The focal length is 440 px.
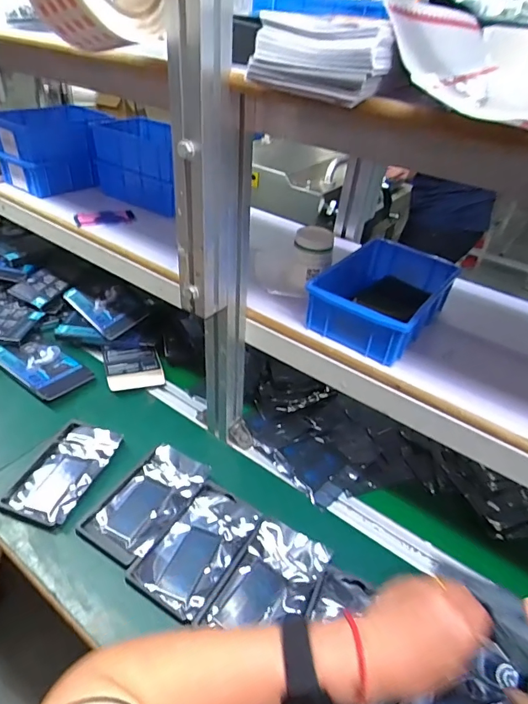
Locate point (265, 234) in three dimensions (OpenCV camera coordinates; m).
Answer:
(0.002, -0.200, 0.742)

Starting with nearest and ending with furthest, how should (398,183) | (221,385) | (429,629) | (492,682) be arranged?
(429,629) → (492,682) → (221,385) → (398,183)

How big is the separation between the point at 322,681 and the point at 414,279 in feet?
1.60

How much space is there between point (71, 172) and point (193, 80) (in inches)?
22.17

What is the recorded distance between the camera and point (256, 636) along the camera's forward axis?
35.7 cm

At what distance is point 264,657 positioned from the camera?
0.34 metres

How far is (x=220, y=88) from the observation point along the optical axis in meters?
0.39

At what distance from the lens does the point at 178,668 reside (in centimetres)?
33.8

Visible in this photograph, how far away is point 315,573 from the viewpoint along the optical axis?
20.48 inches

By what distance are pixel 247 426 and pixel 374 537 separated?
25.3 cm

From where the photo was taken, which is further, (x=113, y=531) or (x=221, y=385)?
(x=221, y=385)

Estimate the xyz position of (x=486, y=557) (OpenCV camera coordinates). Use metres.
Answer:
(0.291, 0.268, 0.570)

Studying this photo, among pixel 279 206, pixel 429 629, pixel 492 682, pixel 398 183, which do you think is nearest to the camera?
pixel 429 629

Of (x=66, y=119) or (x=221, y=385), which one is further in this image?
(x=66, y=119)

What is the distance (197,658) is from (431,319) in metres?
0.47

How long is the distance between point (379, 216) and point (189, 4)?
56.60 inches

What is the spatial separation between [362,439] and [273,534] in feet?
0.71

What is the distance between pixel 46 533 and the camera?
552mm

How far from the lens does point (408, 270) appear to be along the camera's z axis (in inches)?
24.49

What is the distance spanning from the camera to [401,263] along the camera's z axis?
2.051 feet

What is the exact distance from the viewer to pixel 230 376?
0.62 m

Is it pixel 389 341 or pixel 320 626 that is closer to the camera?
pixel 320 626

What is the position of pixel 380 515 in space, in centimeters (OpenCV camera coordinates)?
(16.2, 22.9, 60.9)
